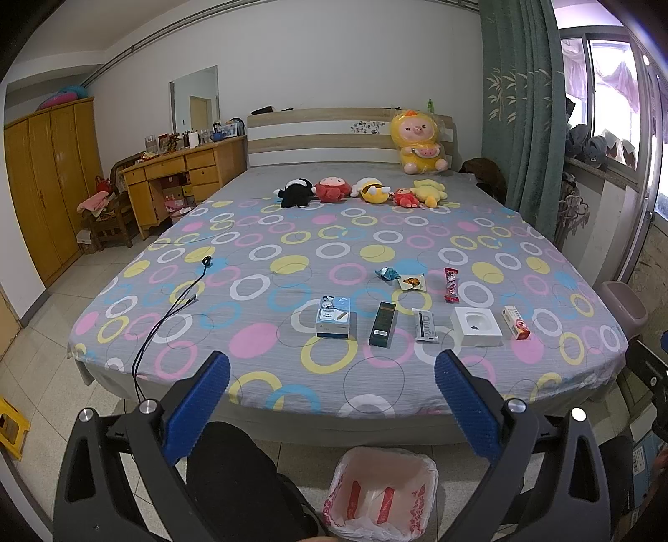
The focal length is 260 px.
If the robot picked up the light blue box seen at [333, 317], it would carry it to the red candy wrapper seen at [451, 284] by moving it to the right in the frame.
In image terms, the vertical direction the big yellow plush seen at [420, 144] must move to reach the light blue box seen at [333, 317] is down.
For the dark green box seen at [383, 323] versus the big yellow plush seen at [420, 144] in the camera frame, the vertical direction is down.
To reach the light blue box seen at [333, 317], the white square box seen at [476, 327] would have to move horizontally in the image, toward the left.
